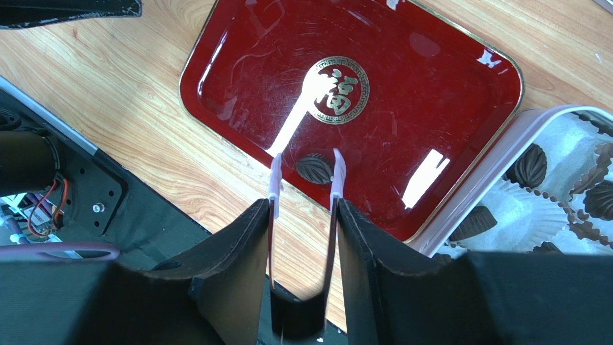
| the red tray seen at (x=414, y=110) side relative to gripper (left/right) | right |
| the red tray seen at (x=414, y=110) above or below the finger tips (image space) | above |
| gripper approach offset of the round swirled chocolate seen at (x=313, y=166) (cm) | 8.3 |
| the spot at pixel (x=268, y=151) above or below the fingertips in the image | above |
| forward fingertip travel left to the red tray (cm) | 11.2 |
